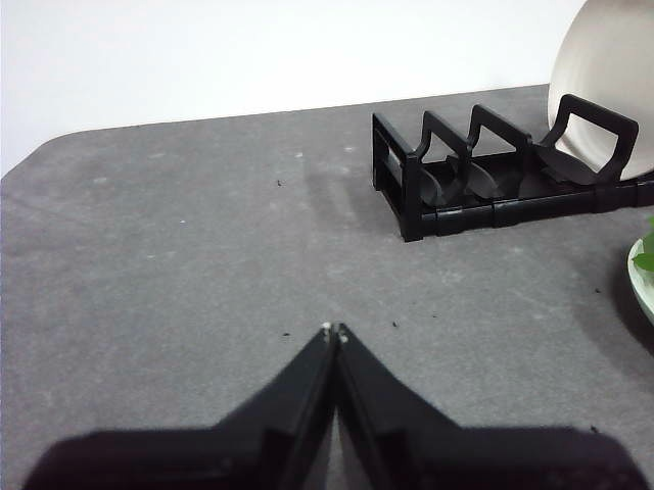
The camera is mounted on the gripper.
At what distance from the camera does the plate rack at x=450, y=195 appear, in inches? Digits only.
15.7
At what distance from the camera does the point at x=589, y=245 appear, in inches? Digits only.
14.6
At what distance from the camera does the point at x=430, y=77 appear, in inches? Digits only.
29.9
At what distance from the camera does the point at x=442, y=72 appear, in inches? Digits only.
29.9
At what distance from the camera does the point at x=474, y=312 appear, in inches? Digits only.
12.3
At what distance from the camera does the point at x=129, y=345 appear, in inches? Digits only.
12.0
